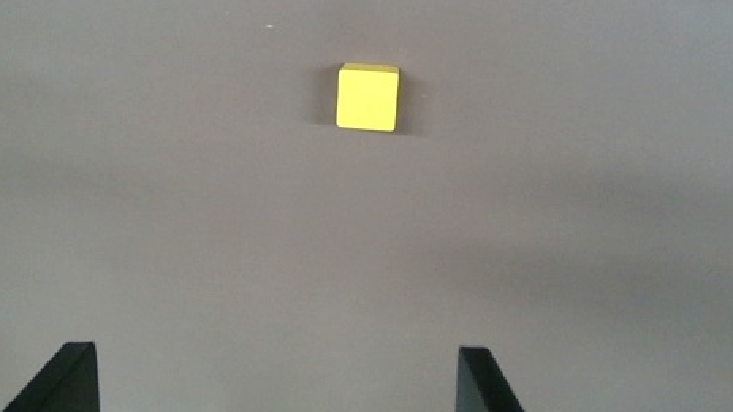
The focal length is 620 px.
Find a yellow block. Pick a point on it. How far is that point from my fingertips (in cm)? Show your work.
Where the fingertips would meet: pixel (283, 362), depth: about 16.4 cm
Yellow block: pixel (368, 87), depth: about 52.2 cm
Ahead = object depth - fingertip depth = 52.2 - 16.4 = 35.8 cm
Right of the fingertips: about 4.8 cm
Down from the fingertips: about -10.3 cm
Total distance = sqrt(ahead^2 + right^2 + down^2) = sqrt(35.8^2 + 4.8^2 + (-10.3)^2) = 37.6 cm
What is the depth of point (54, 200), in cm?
62.8
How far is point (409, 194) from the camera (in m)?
0.583
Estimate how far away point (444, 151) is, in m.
0.569
